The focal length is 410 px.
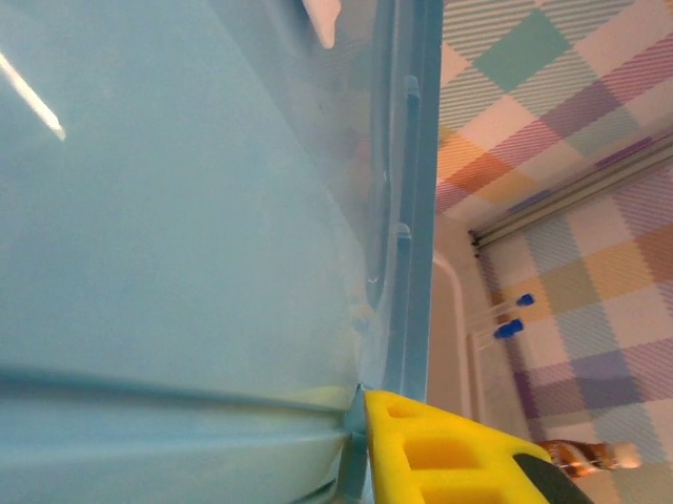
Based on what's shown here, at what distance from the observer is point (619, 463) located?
0.556 m

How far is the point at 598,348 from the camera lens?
0.730m

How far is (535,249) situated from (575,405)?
307 millimetres

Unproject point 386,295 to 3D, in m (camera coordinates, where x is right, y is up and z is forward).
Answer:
(0.022, -0.017, 0.164)

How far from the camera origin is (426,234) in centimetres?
17.6

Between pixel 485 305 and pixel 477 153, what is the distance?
29.9 cm

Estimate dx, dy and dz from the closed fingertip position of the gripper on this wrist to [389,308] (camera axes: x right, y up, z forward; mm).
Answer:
(23, 13, 71)

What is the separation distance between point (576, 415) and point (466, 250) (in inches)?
14.08

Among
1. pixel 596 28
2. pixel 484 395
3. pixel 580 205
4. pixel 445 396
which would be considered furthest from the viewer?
pixel 580 205

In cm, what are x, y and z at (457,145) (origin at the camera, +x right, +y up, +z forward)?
(19.9, 16.9, 64.4)

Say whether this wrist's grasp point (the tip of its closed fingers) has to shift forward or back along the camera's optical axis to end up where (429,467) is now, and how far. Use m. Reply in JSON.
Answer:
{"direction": "back", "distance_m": 0.026}

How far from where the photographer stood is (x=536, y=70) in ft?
1.723

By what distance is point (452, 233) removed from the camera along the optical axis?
0.830 meters

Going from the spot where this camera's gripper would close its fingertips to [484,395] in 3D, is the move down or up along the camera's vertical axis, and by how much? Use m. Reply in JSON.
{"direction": "down", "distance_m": 0.199}

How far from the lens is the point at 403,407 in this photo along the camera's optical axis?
0.077 meters

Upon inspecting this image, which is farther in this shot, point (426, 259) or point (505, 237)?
point (505, 237)

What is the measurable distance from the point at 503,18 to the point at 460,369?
0.381 metres

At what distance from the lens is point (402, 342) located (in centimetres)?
16.0

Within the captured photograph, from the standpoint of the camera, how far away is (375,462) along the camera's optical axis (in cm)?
6.3

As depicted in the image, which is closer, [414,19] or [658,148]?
[414,19]

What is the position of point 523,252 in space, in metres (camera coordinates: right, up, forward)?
(0.409, 0.002, 0.873)

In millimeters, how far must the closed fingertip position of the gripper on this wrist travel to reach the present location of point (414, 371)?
71

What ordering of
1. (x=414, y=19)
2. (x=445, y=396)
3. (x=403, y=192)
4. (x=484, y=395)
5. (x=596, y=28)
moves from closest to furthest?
(x=403, y=192), (x=414, y=19), (x=445, y=396), (x=596, y=28), (x=484, y=395)

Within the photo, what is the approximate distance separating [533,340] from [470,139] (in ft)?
1.452

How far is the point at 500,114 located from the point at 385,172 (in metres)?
0.496

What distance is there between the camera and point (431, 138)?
0.631 ft
